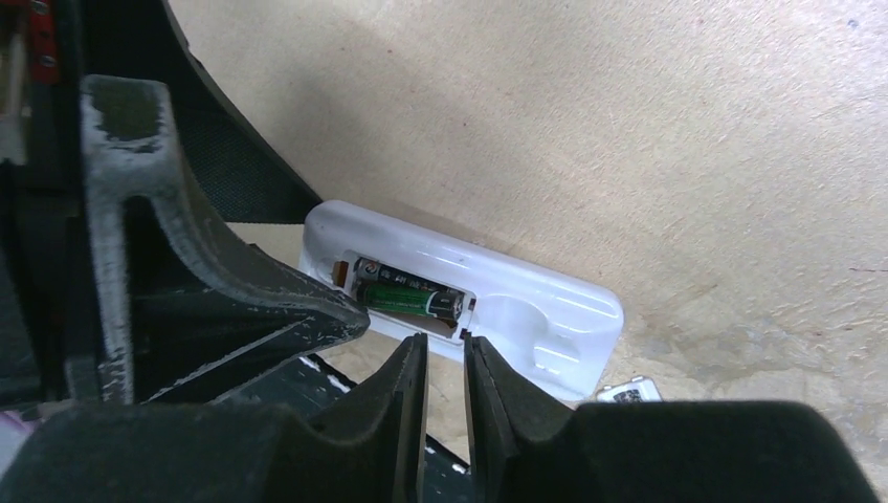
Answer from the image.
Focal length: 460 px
how far do I still have to push forward to be even with the remote control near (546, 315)
Use millimeters.

Still 17 mm.

Is the remote control on the gripper's right or left side?

I'm going with right.

